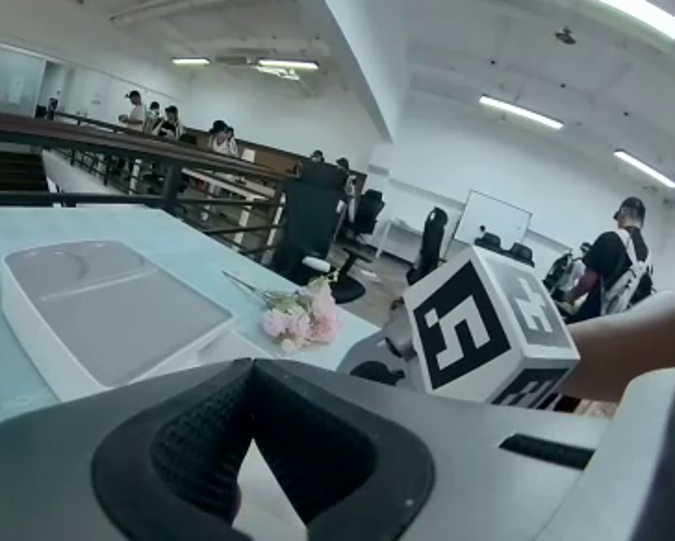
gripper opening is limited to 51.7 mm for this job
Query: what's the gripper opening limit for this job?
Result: the gripper opening limit is 51.7 mm.
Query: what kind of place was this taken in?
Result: it looks like a big indoor workspace with white walls, desks and ceiling lights.
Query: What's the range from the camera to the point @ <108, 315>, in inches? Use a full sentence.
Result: The point @ <108, 315> lies at roughly 9.3 in from the camera.
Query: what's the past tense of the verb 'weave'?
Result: the past tense of 'weave' is usually 'wove'.
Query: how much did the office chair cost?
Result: can't tell from the photo
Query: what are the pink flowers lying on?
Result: the pink flowers are lying on the light blue tabletop.
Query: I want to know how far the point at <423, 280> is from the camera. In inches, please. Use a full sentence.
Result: In camera coordinates, the point at <423, 280> has a depth of 7.3 in.
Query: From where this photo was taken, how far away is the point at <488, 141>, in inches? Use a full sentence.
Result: Measured from the camera, the point at <488, 141> is 207.2 in away.
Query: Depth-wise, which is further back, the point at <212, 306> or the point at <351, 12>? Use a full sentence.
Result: Given the point at <212, 306> and the point at <351, 12>, the farther one from the lens is the point at <351, 12>.
